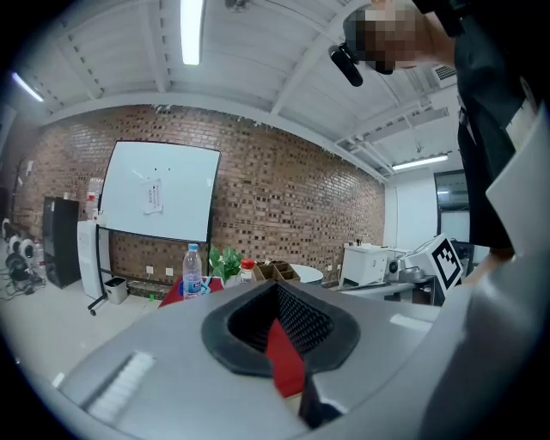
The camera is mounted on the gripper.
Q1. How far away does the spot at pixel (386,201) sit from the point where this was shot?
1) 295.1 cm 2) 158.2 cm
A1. 1)

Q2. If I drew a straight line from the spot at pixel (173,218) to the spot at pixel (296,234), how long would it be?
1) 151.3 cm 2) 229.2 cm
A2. 1)

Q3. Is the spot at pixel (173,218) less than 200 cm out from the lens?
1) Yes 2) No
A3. 1)

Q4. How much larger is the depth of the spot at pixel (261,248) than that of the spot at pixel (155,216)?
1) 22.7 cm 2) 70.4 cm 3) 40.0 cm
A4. 2)

